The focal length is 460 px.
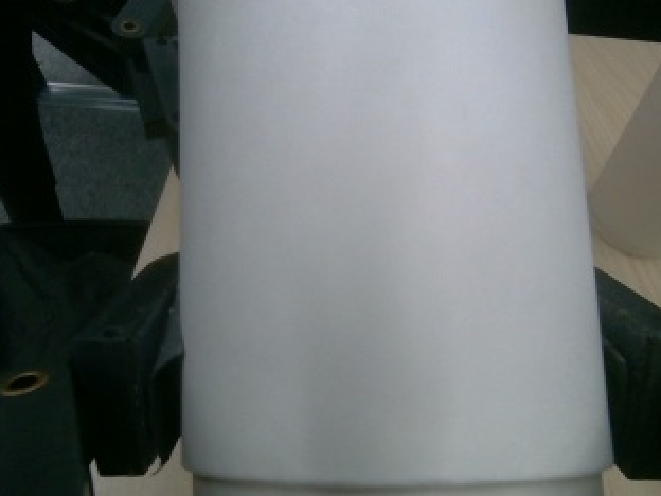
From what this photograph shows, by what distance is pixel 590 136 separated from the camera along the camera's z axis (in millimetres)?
347

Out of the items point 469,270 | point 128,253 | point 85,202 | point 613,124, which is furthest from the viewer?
point 85,202

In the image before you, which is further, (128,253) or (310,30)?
(128,253)

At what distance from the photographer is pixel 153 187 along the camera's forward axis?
1.097 meters

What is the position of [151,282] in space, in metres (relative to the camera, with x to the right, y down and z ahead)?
(-0.032, 0.006, 0.081)

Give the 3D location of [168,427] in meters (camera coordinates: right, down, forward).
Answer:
(-0.025, 0.028, 0.072)

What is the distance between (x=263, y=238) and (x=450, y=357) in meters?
0.028

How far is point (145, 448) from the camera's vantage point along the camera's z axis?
0.068 metres

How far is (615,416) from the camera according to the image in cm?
7.3

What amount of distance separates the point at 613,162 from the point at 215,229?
0.279 meters

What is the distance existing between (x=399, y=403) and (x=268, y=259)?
0.025 meters

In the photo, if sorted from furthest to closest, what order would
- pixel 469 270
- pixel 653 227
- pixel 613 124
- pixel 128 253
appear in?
1. pixel 128 253
2. pixel 613 124
3. pixel 653 227
4. pixel 469 270

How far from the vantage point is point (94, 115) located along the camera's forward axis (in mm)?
1225

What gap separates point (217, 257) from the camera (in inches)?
2.57

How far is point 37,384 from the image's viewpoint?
62 millimetres

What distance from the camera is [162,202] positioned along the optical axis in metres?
0.278

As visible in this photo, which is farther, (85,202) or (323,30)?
(85,202)

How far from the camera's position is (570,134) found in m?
0.070

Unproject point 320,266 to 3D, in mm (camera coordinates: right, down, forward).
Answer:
(-1, 2, 59)

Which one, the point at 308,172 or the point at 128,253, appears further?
the point at 128,253

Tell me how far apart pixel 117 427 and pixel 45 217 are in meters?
0.523

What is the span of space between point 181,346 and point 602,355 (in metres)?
0.065
